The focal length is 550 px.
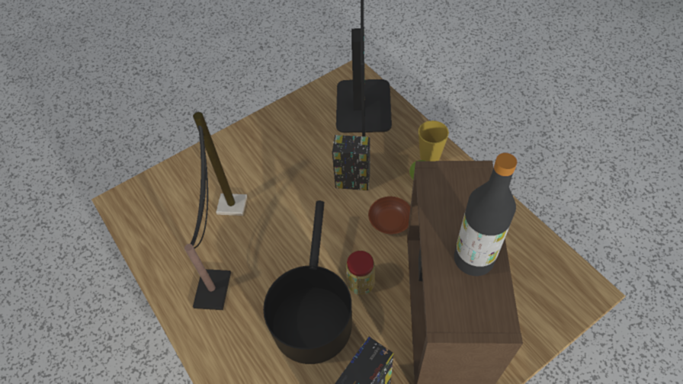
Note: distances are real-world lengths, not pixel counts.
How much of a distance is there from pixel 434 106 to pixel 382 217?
1182 millimetres

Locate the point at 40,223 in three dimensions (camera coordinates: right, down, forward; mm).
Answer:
(-1238, 130, 2250)

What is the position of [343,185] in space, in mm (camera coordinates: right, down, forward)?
(5, -18, 1532)

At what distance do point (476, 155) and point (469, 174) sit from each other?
1245mm

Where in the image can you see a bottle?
(486, 219)

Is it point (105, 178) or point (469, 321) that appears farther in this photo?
point (105, 178)

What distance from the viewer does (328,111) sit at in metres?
1.716

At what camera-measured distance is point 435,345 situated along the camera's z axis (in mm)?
961

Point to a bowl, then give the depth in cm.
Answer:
(389, 215), 148.6 cm

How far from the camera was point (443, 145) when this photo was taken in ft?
4.982

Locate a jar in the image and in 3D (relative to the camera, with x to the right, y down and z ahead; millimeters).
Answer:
[360, 272], at (45, 186, 1271)

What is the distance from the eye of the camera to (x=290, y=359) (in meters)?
1.279

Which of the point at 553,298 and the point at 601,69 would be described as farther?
the point at 601,69

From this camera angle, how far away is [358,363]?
1053mm

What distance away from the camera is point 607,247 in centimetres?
207.7

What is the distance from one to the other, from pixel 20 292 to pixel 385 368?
5.399 feet

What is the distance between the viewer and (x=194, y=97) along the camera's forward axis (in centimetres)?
262.0

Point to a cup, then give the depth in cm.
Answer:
(432,135), 157.2 cm

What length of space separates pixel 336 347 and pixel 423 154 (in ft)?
1.998

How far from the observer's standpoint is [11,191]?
7.710 ft

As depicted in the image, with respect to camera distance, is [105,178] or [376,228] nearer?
[376,228]
